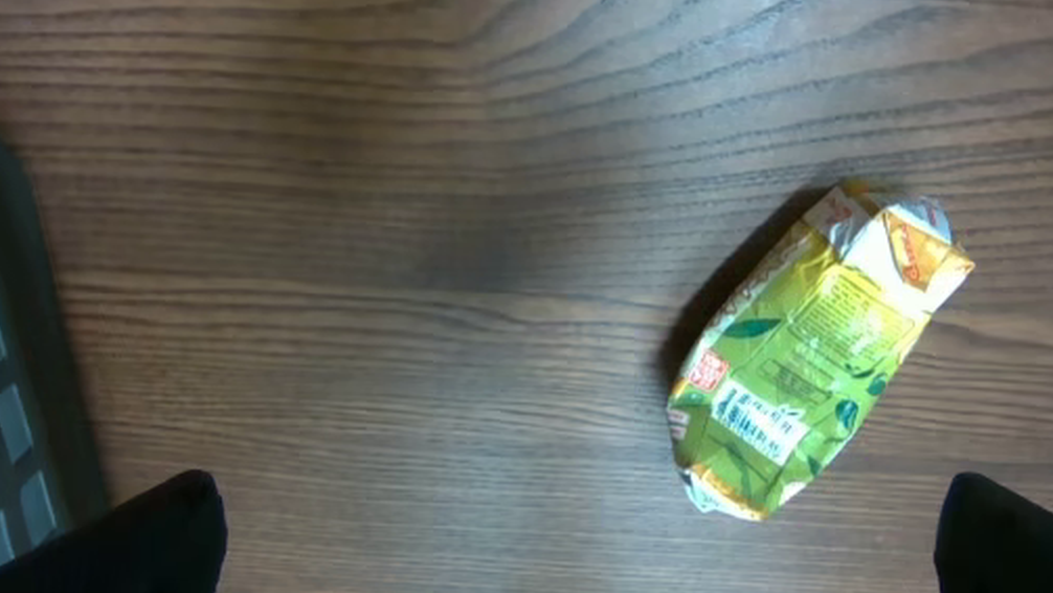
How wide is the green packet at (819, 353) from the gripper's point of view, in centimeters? ~6.6 cm.
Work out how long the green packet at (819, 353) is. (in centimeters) ~14.1 cm.
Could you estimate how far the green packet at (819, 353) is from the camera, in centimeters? ~24.3 cm.
